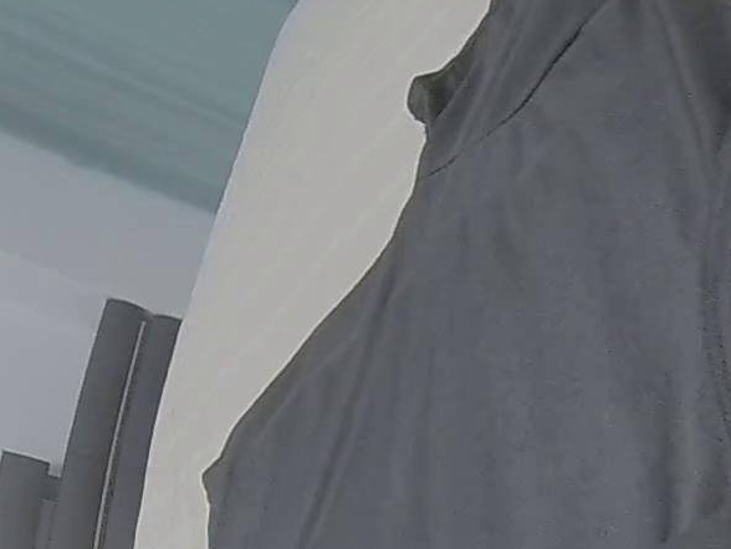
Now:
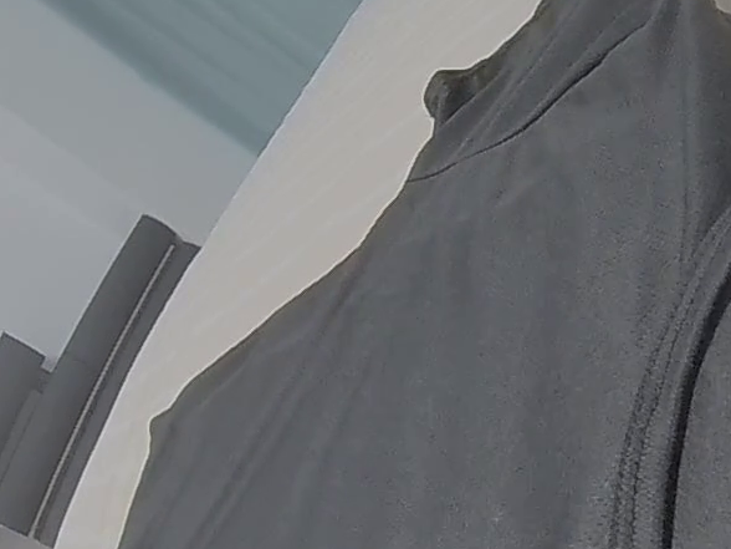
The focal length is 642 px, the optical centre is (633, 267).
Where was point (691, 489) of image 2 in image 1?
out of view
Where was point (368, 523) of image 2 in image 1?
[486, 462]
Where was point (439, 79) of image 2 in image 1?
[417, 85]
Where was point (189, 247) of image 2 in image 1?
[164, 317]
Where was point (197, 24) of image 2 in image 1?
[116, 98]
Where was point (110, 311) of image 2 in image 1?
[101, 401]
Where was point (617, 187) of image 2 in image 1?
[628, 133]
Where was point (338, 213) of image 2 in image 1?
[344, 230]
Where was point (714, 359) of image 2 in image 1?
out of view
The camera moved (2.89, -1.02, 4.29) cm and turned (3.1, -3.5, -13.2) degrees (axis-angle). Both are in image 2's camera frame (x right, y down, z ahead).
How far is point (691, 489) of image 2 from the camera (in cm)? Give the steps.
In image 1: out of view, so can't triangulate
Estimated depth ≈ 13.4 cm
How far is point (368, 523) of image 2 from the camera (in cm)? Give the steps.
In image 1: (486, 462)
Lens distortion: too large to triangulate
Estimated depth ≈ 19.9 cm
